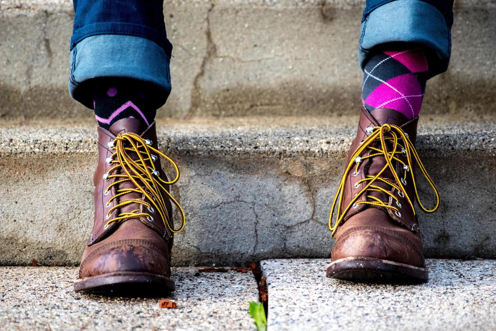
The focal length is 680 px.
the pink and black sock at 395,81 grasp width	9.1 centimetres
distance between the pink and black sock at 395,81 and the rolled jean cuff at 118,65	34.5 centimetres
the brown leather boot at 130,214 width (real)	10.4 centimetres
nearer of the pink and black sock at 395,81 and the rubber outsole at 126,284	the rubber outsole
width of the rolled jean cuff at 118,65	11.8 centimetres
depth of the rolled jean cuff at 118,65	81.3 centimetres
